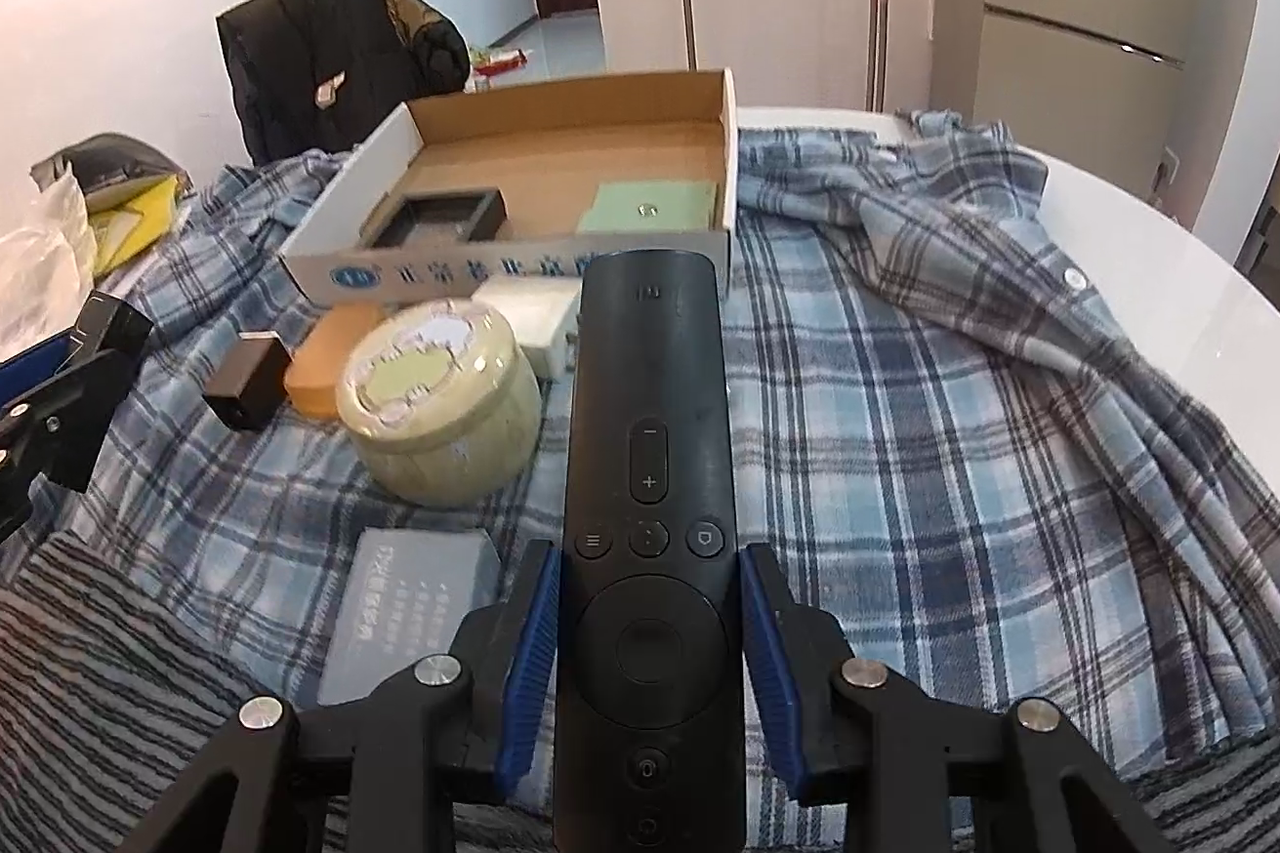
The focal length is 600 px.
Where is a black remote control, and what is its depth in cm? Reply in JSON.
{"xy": [649, 493], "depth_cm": 12.5}
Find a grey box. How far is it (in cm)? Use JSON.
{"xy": [411, 612], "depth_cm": 16.5}
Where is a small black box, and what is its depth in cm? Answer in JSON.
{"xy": [245, 382], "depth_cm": 23.4}
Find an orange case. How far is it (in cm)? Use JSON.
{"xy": [327, 361], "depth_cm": 25.2}
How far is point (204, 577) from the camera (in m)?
0.195
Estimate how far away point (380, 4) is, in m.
1.142
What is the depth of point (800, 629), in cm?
9.1
